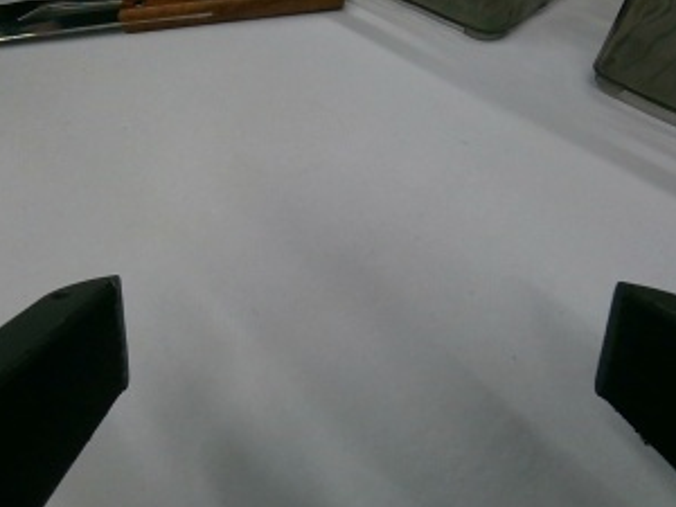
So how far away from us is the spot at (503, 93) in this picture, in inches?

7.2 inches or so.

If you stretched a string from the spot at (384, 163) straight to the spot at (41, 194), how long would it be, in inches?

My estimate is 4.5 inches.

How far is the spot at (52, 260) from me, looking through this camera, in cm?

14.0 centimeters.

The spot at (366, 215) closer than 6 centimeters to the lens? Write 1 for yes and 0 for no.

0

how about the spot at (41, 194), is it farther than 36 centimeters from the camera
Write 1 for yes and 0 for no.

0

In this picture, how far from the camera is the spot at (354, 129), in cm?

17.2 centimeters.

